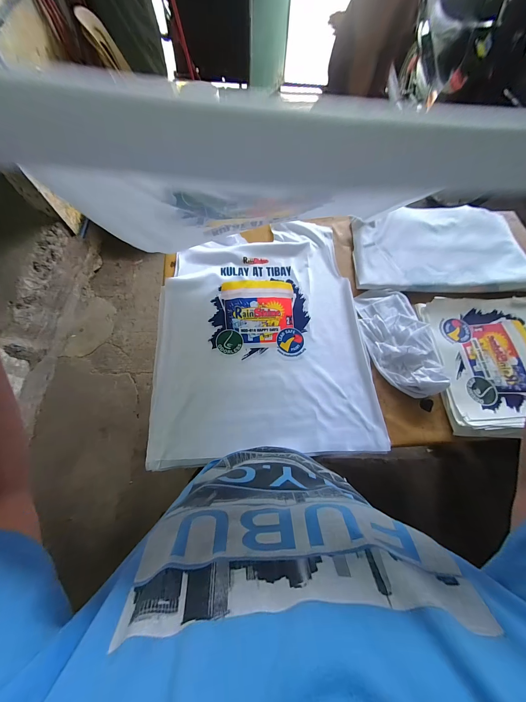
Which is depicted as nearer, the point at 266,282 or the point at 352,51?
the point at 266,282

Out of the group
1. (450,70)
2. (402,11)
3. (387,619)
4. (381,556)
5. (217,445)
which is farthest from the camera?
(450,70)

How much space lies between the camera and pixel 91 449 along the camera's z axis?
119.4cm

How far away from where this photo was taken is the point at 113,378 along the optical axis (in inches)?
55.84

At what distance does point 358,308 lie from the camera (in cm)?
74.3

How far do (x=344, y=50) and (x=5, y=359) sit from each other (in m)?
2.17

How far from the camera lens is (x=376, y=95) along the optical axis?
127.7 centimetres

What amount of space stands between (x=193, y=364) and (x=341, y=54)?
167.0cm

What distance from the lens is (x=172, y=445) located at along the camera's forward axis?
59.2 centimetres

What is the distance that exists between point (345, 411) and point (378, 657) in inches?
19.77

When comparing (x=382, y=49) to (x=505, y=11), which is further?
(x=505, y=11)

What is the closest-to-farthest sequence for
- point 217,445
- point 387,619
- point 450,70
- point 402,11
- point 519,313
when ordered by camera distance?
point 387,619, point 217,445, point 519,313, point 402,11, point 450,70

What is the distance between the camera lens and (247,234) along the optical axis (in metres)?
0.83

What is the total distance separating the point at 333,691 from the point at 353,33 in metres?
1.94

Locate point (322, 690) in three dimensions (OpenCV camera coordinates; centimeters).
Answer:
(3.0, 17.3, 13.2)

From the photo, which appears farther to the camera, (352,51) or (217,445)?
(352,51)

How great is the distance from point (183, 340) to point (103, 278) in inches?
54.18

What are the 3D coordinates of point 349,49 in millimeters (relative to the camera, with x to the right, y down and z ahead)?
(405, -1405, 1205)

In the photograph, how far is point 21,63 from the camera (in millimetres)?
1274

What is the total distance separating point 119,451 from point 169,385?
2.747 ft

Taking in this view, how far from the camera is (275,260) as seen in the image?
2.597 feet

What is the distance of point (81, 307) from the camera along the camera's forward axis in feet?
5.12

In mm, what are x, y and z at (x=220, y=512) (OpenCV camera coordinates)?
(-40, 152, 244)
